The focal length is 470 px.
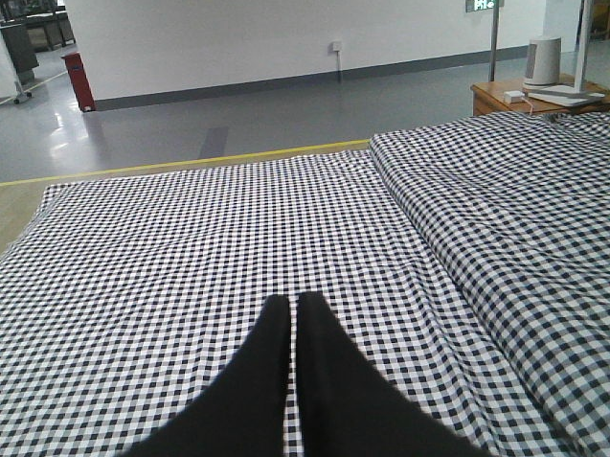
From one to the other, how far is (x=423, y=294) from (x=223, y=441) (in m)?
0.788

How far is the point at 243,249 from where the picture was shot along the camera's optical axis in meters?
1.024

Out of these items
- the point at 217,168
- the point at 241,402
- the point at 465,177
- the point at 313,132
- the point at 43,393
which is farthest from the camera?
the point at 313,132

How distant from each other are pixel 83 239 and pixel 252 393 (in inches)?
47.03

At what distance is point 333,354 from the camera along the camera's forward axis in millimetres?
89

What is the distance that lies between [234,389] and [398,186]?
1095 millimetres

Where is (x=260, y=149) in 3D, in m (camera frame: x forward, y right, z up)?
(3.072, -0.287, 0.513)

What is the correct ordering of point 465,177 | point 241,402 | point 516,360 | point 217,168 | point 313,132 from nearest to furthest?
point 241,402 → point 516,360 → point 465,177 → point 217,168 → point 313,132

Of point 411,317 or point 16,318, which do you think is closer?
point 411,317

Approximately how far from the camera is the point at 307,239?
3.378 feet

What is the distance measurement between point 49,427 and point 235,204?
68.2cm

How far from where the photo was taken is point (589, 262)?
74.4 cm

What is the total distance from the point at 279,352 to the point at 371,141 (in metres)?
1.375

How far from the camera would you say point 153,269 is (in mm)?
989

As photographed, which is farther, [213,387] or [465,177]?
[465,177]

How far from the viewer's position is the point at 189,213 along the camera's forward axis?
1.209 metres

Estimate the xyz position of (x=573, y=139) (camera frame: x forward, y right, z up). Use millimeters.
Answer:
(1141, 635, 212)

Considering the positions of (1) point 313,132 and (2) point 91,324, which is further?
(1) point 313,132

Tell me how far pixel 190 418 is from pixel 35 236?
132.5 centimetres

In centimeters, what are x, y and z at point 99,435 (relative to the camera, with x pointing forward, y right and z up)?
(64.4, -27.5, -27.5)

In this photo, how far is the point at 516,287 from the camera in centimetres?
70.7

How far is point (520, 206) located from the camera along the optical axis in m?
0.916

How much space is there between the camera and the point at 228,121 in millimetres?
3730
